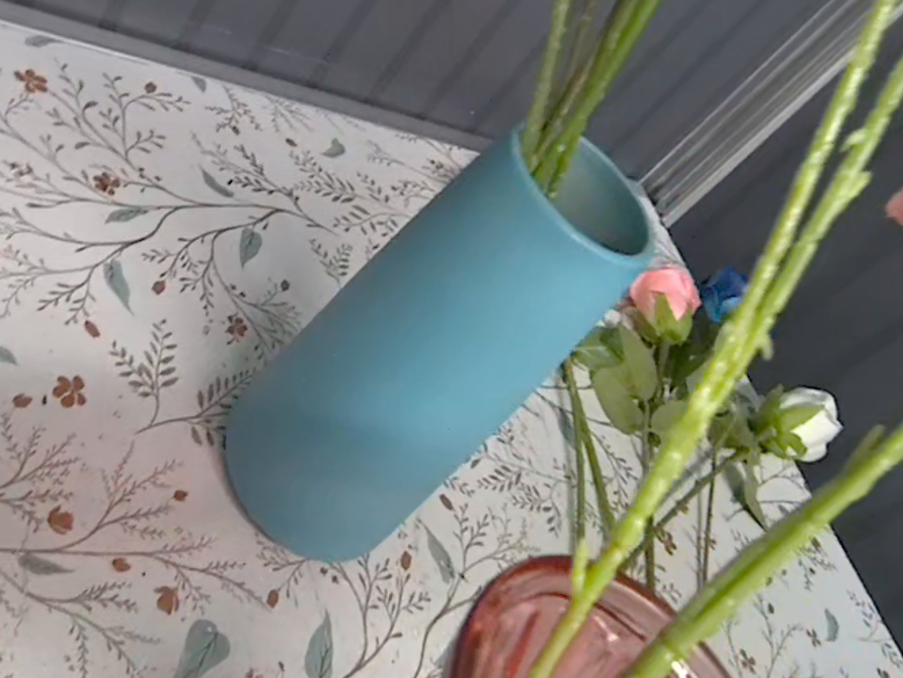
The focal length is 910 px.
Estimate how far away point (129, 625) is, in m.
0.38
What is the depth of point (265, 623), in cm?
41.3
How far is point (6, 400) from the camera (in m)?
0.41
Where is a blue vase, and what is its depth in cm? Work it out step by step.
Location: (393, 385)
Edges: (257, 526), (609, 162)
Span in the image = sqrt((609 - 257)**2 + (526 - 162)**2) = 506 px
True span ~ 22.1 cm
Distance = focal length * true span / span in the image = 910 * 22.1 / 506 = 39.7 cm
